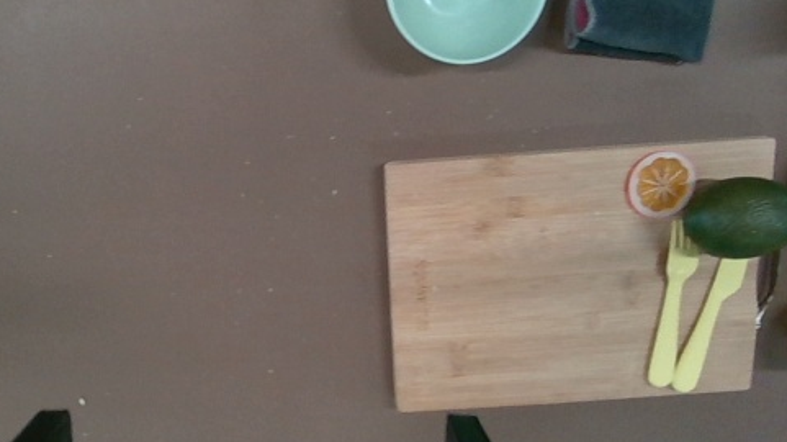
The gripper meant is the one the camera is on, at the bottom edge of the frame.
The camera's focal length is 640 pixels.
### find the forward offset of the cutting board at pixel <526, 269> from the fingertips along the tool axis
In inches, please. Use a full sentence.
Ignoring sideways offset, the cutting board at pixel <526, 269> is ahead of the fingertips along the gripper's axis by 15.3 in.

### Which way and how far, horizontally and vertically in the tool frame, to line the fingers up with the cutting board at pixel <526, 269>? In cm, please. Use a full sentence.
To line the gripper up with the cutting board at pixel <526, 269> in its own frame, it should move 20.8 cm to the right and 4.8 cm down.

